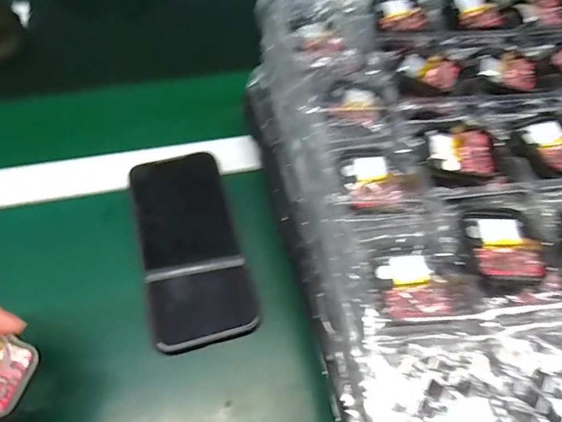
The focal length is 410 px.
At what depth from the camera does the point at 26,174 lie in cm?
35.9

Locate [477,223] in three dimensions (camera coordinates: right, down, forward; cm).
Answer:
(10.5, 0.7, 22.5)

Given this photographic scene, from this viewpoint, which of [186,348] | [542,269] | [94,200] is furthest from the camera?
[94,200]

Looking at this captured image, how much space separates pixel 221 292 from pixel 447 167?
0.559ft

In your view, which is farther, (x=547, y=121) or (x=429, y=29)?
(x=429, y=29)

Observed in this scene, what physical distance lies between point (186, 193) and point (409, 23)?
0.218m

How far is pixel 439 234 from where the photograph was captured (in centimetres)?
22.2

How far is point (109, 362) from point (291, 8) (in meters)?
0.296

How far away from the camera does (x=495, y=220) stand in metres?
0.227

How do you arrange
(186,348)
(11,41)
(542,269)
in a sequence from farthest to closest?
(11,41) → (186,348) → (542,269)

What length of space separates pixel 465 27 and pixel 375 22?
6.7 cm

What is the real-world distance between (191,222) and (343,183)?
138mm

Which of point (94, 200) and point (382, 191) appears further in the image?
point (94, 200)

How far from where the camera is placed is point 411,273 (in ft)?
0.706

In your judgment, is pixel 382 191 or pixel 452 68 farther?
pixel 452 68

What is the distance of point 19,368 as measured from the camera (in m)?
0.206

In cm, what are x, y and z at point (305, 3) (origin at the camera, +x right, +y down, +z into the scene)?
(1.8, -15.8, 31.1)

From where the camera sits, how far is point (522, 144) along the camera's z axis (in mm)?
257

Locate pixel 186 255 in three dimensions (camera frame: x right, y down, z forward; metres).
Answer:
(-0.074, 0.034, 0.312)

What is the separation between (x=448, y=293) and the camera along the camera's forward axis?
209mm

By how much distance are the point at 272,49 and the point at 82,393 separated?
27.9 cm

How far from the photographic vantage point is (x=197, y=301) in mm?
287

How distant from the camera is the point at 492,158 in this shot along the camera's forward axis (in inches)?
9.76
